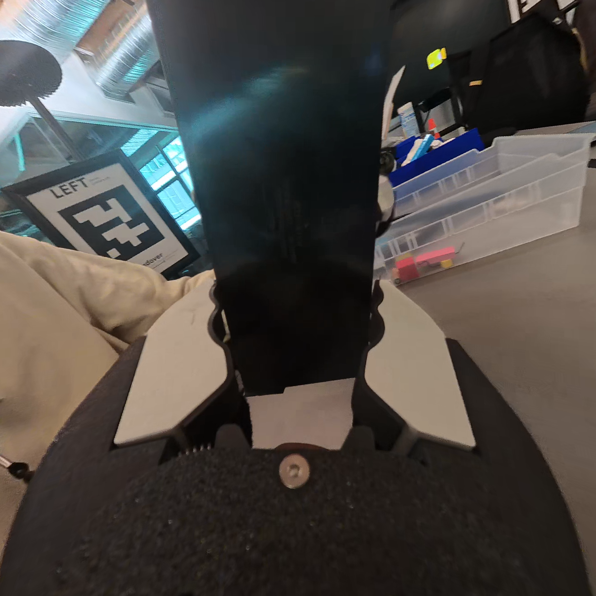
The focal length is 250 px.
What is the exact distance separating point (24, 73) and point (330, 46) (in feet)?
6.468

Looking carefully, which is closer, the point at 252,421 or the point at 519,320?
the point at 519,320

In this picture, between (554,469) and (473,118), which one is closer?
(554,469)

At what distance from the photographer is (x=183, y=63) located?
0.074m

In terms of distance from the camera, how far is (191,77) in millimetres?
76

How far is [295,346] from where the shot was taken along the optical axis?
0.129 m

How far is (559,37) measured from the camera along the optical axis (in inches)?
40.60

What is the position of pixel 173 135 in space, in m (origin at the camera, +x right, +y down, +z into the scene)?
(-2.286, -2.987, 4.597)

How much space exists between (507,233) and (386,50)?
0.350 metres

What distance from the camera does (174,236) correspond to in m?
0.691

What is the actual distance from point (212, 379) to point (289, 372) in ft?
0.228

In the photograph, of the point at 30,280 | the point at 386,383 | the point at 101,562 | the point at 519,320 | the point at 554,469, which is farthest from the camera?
the point at 30,280

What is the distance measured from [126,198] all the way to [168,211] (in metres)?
0.095

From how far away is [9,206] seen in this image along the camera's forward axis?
10.744ft

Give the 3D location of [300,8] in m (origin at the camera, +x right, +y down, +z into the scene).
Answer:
(0.001, -0.080, 0.069)

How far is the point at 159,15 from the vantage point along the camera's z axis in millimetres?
69

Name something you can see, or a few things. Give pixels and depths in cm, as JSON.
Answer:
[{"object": "black-framed white card", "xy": [103, 222], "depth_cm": 58.9}, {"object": "black panel", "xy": [283, 161], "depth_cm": 8.8}]

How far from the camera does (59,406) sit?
326 mm
